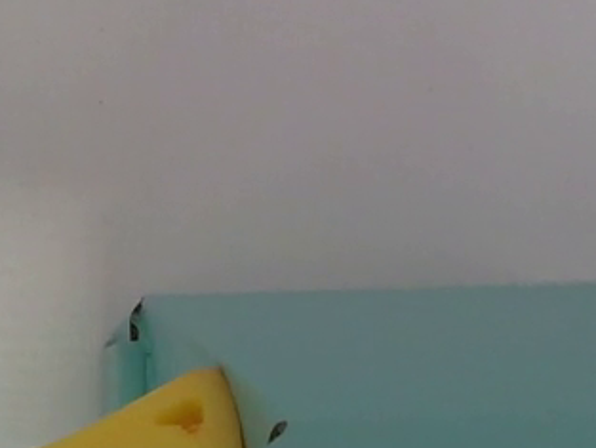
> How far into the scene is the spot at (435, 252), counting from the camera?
Looks like 24 cm.
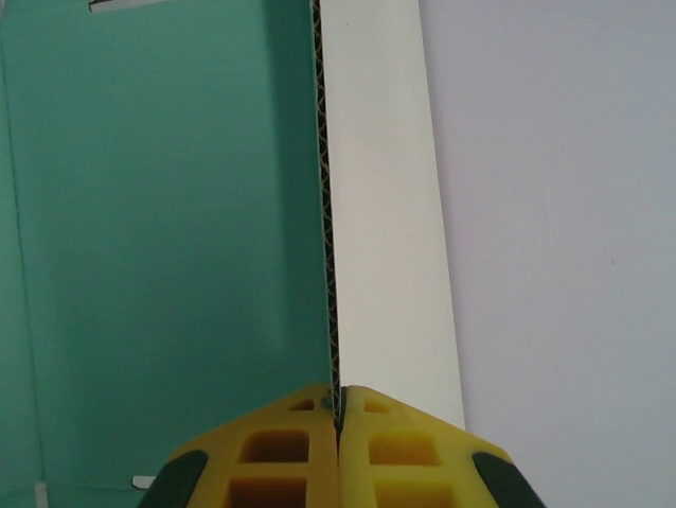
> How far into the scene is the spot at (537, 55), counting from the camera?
Looks like 43 cm.
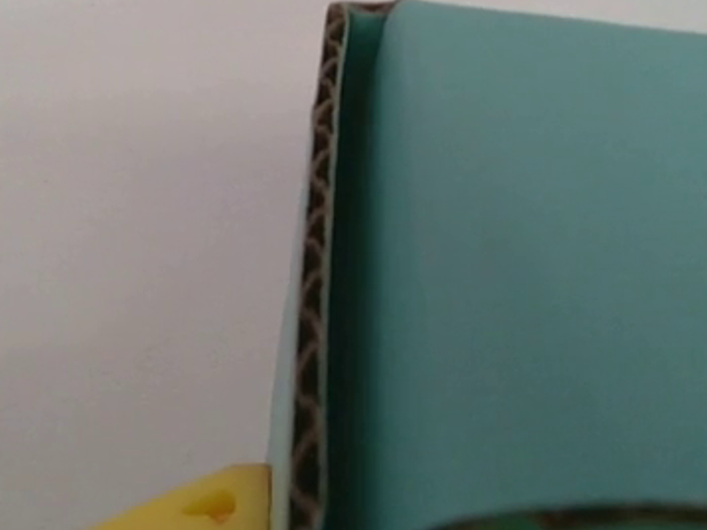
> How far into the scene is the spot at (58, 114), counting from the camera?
Looks like 16 cm.
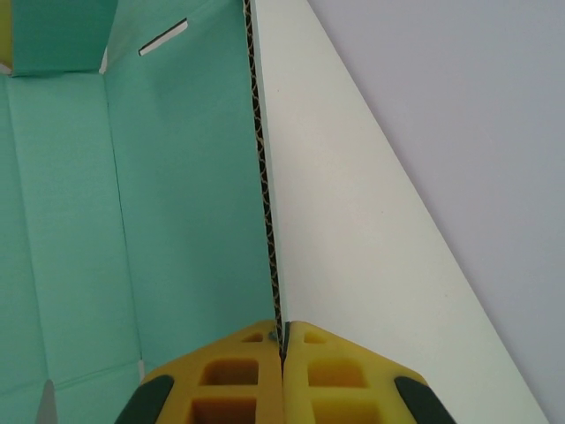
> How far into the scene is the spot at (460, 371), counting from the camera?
Looks like 40 cm.
